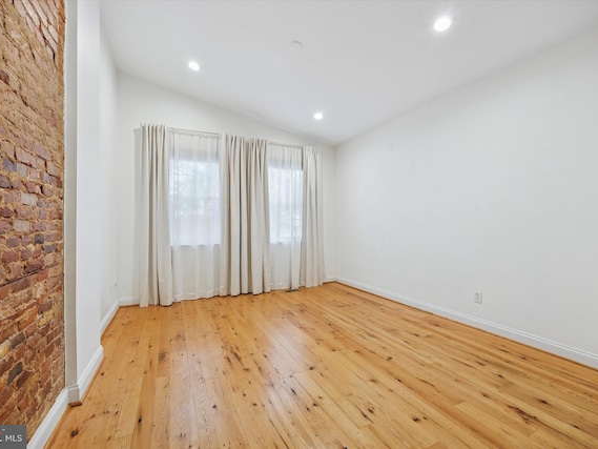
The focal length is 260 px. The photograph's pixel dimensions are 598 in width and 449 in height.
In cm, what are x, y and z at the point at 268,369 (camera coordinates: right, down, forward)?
(-22, 103, 186)

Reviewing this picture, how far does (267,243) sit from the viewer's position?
405 centimetres

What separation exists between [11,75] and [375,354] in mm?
2613

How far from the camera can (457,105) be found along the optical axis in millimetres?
2864

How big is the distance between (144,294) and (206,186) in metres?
1.63

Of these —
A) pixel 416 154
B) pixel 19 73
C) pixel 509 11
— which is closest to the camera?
pixel 19 73

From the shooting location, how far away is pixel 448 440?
49.6 inches

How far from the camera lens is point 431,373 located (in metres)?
1.83

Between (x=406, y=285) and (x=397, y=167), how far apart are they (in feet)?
5.12

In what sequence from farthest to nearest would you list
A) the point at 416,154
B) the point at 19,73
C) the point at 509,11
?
the point at 416,154
the point at 509,11
the point at 19,73

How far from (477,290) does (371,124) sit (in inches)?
101

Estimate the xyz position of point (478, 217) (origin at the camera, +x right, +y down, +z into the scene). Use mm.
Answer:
(1777, -73, 2674)

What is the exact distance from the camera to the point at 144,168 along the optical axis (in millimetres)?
3333

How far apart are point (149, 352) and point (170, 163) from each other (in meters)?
2.41

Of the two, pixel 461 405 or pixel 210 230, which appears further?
pixel 210 230

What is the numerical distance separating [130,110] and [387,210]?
372cm

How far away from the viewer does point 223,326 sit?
266 cm

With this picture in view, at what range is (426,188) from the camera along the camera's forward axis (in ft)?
10.5

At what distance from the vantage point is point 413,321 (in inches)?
112

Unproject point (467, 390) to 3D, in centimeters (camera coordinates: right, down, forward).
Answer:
(103, 102, 165)

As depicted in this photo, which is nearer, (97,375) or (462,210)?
(97,375)

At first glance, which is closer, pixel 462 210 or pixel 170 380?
pixel 170 380

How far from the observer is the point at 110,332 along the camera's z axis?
2.43 m
